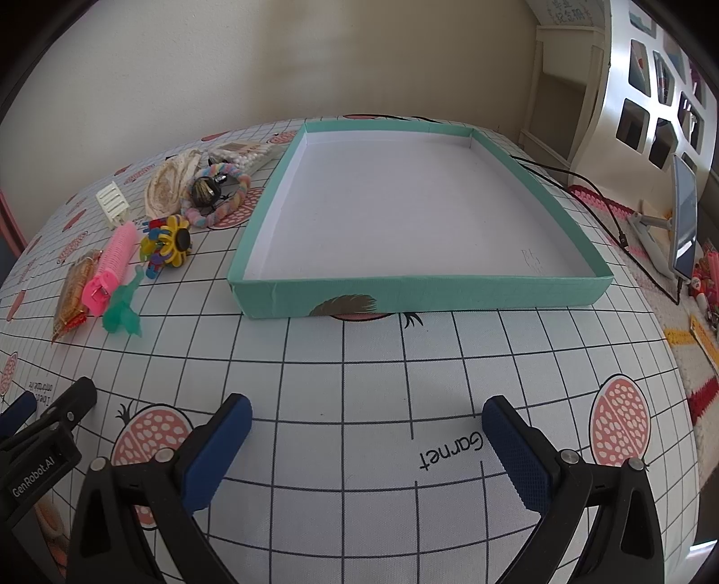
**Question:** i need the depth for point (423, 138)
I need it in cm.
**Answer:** 30.3

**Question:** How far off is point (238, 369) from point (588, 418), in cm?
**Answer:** 18.6

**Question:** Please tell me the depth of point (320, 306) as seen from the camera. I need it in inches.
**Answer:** 5.3

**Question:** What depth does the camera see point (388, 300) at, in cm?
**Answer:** 13.3

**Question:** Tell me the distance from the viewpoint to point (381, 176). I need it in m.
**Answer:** 0.236

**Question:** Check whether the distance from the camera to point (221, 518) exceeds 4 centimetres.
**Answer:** Yes

